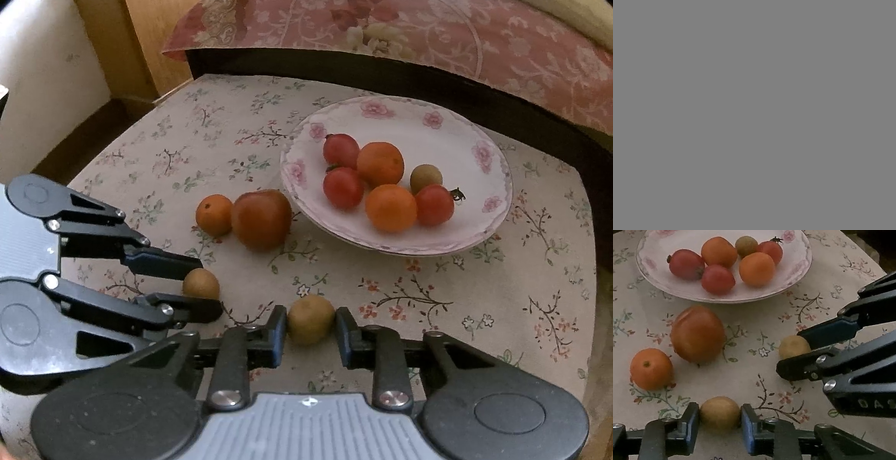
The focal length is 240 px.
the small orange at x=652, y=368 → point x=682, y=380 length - 3.0 cm
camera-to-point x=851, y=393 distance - 10.3 cm
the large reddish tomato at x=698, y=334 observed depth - 16.6 cm
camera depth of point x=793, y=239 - 25.6 cm
